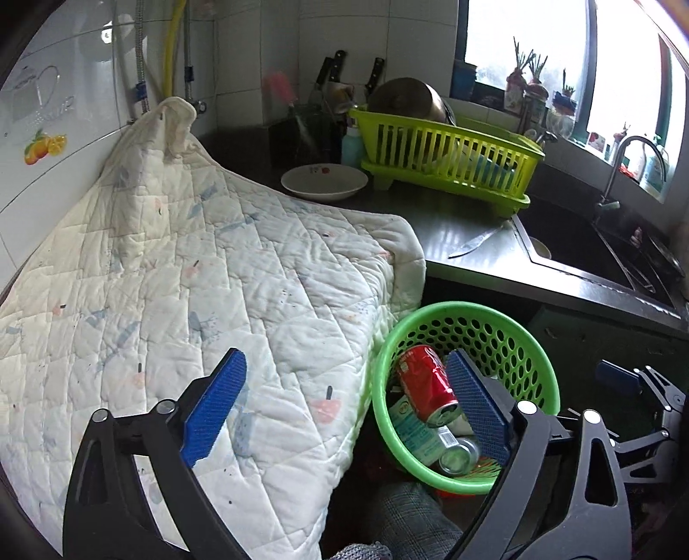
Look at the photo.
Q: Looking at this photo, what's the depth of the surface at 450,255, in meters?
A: Looks like 0.409 m.
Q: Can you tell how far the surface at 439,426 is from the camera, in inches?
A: 11.4 in from the camera.
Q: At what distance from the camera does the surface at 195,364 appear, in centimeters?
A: Around 24.0 cm.
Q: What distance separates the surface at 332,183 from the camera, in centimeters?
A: The depth is 57.8 cm.
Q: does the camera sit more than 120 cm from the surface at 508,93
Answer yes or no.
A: No.
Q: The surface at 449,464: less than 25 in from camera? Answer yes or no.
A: Yes.
